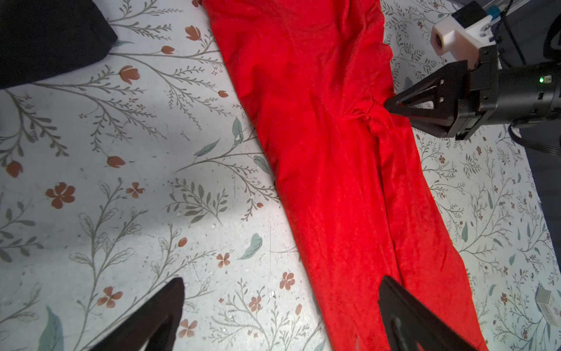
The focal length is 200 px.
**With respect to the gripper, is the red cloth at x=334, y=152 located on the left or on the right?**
Right

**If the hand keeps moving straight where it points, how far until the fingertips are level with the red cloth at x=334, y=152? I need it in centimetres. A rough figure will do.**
16cm

